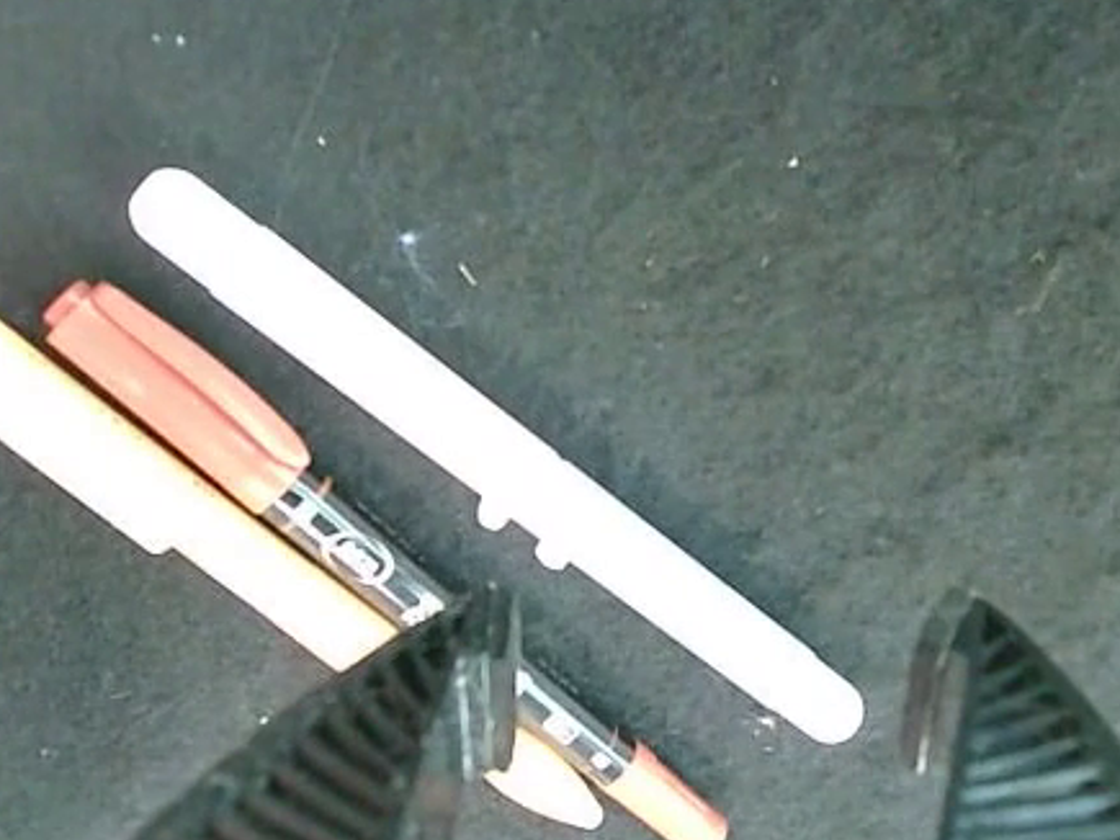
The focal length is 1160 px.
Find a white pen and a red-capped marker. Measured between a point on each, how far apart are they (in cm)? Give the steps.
White pen: at (490, 459), depth ~ 18.8 cm
Red-capped marker: at (191, 380), depth ~ 17.0 cm
Difference in the image plane ~ 4.3 cm
Depth difference = 18.8 - 17.0 = 1.8 cm
Distance = sqrt(difference in the image plane**2 + depth difference**2) = sqrt(4.3**2 + 1.8**2) = 4.7 cm
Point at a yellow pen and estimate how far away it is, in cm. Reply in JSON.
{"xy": [78, 418], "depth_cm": 16.8}
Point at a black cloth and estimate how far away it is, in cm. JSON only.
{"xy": [1028, 148], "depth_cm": 18.7}
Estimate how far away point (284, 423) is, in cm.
17.5
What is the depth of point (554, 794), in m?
0.207
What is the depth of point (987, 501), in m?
0.205
